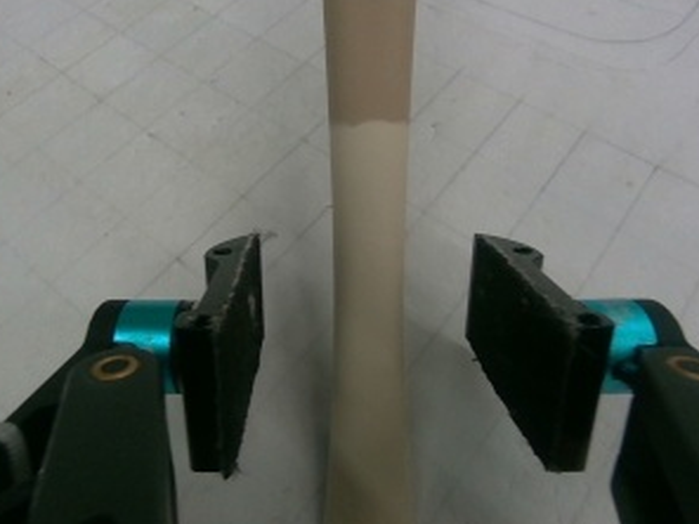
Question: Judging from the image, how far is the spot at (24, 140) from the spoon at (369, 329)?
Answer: That's roughly 11.7 centimeters.

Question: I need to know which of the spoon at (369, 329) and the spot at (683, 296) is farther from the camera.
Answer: The spot at (683, 296) is farther.

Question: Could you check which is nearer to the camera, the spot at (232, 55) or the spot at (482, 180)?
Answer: The spot at (482, 180) is the nearer one.

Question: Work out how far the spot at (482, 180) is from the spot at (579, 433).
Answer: Roughly 7.7 centimeters in a straight line.

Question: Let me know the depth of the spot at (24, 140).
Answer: 13.9 centimeters or so.

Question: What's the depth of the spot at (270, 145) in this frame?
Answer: It's 13.8 centimeters away.

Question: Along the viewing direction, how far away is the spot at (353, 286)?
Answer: Somewhere near 9.3 centimeters.

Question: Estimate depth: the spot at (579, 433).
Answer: Somewhere near 7.0 centimeters.

